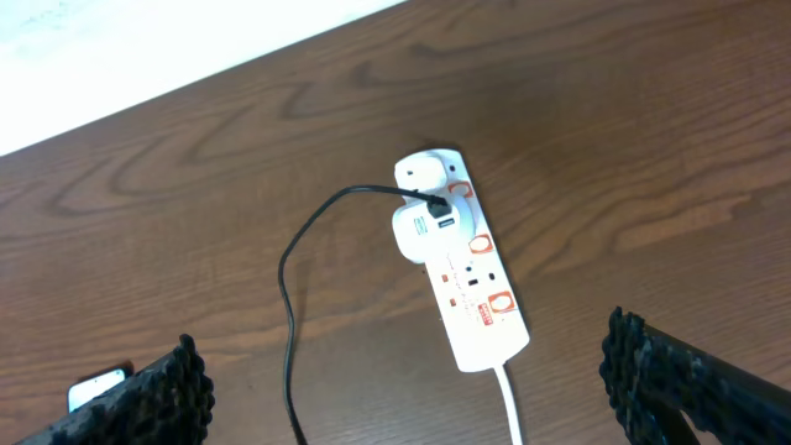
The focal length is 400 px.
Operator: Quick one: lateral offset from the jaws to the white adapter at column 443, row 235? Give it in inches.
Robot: 1.6 to the right
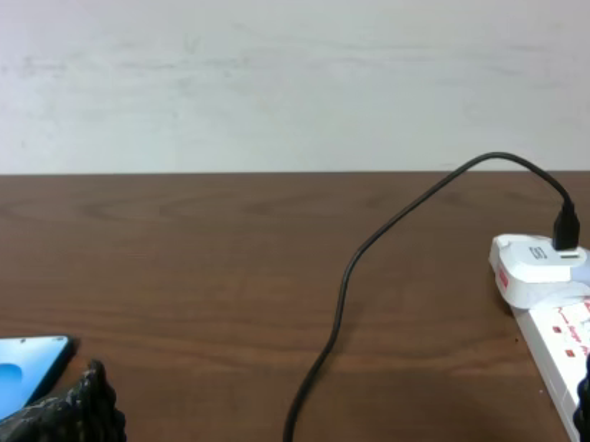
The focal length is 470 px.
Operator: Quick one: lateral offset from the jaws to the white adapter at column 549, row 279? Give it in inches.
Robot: 5.6 to the right
